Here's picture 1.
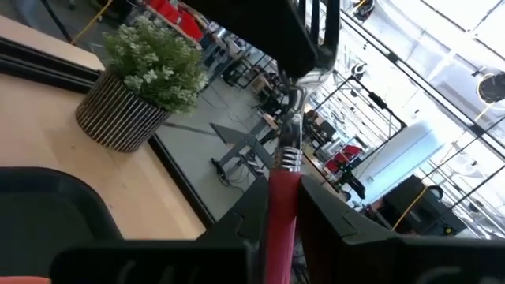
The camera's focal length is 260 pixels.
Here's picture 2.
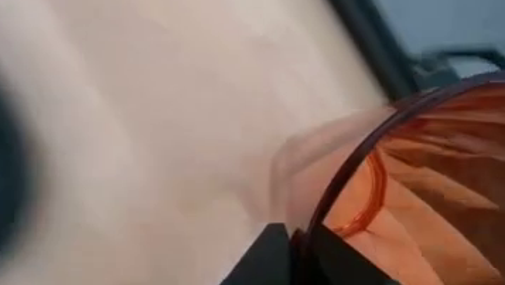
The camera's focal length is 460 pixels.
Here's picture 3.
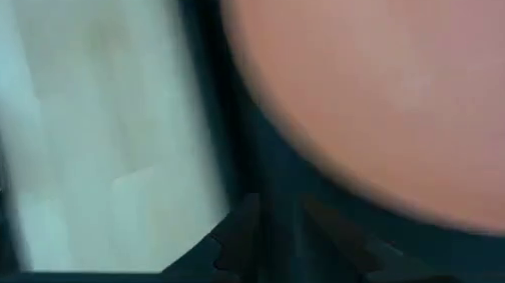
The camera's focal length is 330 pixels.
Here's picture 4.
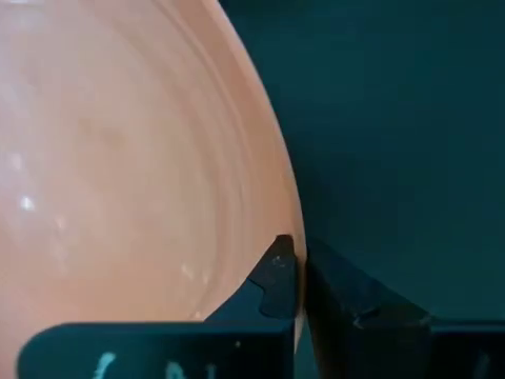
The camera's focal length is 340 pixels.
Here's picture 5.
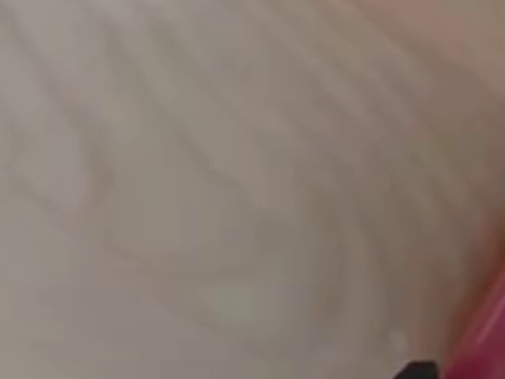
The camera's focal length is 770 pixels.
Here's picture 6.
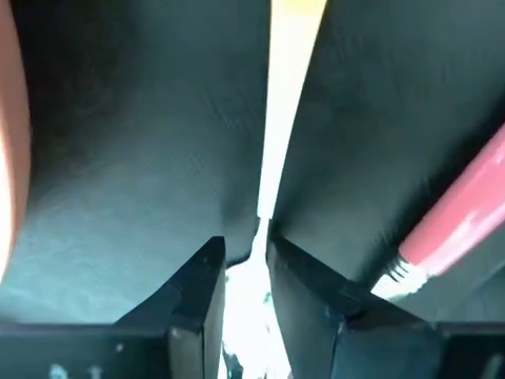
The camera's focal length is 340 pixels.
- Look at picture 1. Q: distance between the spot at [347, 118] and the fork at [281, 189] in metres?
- 4.02 m
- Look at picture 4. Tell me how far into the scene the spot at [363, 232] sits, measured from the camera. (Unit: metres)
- 0.25 m
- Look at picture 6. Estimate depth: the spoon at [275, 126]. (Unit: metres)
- 0.09 m
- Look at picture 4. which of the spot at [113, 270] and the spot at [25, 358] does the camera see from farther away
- the spot at [113, 270]
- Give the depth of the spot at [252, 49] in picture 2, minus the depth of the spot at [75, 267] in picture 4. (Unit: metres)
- 0.14 m
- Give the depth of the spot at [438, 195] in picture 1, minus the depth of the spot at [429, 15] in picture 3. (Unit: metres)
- 2.38 m
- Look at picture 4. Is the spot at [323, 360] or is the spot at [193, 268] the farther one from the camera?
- the spot at [193, 268]
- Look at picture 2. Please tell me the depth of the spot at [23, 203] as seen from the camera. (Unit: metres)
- 0.25 m
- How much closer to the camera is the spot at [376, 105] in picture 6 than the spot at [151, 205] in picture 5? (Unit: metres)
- 0.02 m
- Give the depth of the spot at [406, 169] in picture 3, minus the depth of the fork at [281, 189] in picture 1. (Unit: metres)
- 0.06 m
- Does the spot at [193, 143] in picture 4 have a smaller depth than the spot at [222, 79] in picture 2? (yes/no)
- yes
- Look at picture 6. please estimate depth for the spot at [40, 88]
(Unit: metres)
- 0.09 m
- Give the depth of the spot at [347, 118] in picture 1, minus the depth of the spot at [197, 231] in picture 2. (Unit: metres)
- 3.56 m
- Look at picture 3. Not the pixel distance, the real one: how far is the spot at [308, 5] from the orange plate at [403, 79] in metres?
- 0.06 m
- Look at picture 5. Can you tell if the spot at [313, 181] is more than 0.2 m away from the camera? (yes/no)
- no
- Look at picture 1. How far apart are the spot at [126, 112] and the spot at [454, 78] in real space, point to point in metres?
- 4.47 m
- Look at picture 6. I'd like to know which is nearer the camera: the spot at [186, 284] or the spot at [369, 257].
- the spot at [186, 284]
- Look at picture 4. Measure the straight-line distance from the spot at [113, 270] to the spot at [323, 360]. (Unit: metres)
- 0.11 m
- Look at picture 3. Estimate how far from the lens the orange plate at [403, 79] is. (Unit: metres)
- 0.17 m
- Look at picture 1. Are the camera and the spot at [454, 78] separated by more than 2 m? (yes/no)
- yes
